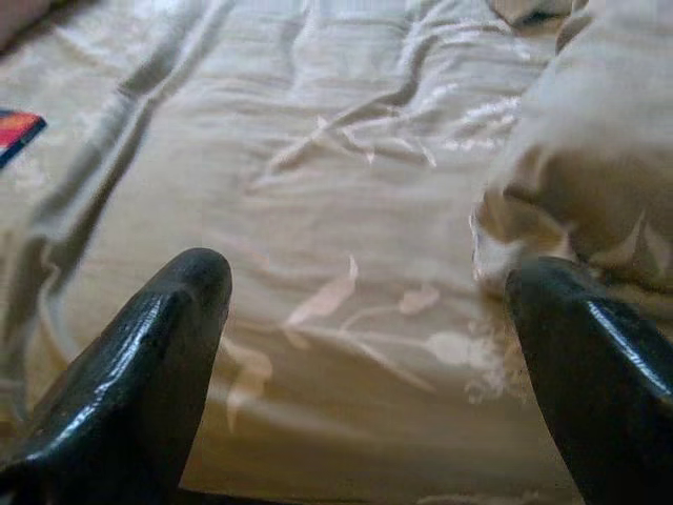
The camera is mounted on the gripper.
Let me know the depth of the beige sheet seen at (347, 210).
about 349 millimetres
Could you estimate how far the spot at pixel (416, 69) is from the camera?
about 487 millimetres
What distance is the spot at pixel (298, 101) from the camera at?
about 454 millimetres
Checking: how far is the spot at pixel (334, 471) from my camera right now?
about 293 millimetres
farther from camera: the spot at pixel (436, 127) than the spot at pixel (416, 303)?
yep
